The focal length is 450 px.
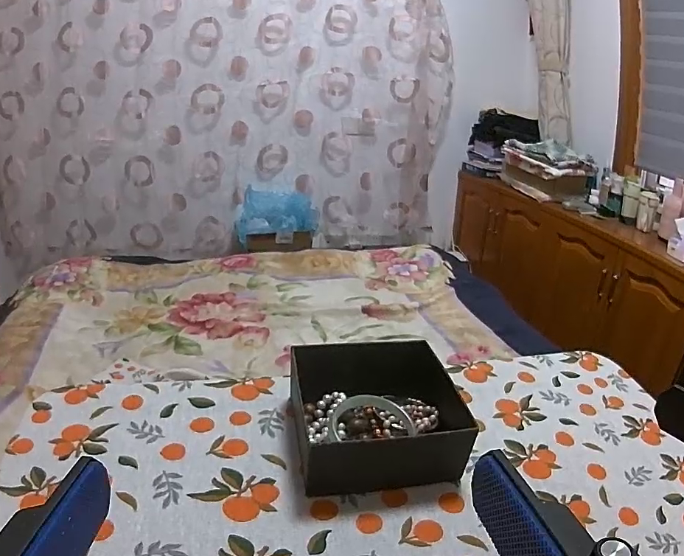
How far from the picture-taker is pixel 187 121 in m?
1.931

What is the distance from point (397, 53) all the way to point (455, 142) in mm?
569

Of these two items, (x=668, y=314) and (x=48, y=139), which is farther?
(x=48, y=139)

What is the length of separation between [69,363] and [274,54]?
5.479 ft

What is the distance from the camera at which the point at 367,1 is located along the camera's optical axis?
6.323ft

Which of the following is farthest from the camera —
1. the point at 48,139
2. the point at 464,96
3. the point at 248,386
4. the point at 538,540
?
the point at 464,96

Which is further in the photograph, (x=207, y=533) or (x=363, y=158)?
(x=363, y=158)

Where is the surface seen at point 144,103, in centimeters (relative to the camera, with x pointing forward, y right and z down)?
(183.4, -87.6, -82.6)

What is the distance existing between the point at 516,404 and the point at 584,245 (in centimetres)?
136.3

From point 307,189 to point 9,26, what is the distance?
173.5 centimetres

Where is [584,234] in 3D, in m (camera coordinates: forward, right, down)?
(1.545, 0.919, -0.184)

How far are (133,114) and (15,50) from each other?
0.715 meters

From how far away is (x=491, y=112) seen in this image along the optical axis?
2.144m

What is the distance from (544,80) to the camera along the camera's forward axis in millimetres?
1968

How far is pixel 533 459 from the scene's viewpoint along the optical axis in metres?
0.354

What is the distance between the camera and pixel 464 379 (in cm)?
46.1

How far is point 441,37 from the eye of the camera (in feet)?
6.774

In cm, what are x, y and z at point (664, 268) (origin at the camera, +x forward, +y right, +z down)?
(118.6, 103.6, -6.3)

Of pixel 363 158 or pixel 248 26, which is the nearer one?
pixel 248 26

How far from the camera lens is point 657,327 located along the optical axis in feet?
3.956

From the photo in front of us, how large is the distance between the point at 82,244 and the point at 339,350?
6.612ft

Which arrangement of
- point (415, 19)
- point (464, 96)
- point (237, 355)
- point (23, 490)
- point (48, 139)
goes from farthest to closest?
point (464, 96), point (415, 19), point (48, 139), point (237, 355), point (23, 490)

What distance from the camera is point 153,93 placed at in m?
1.831
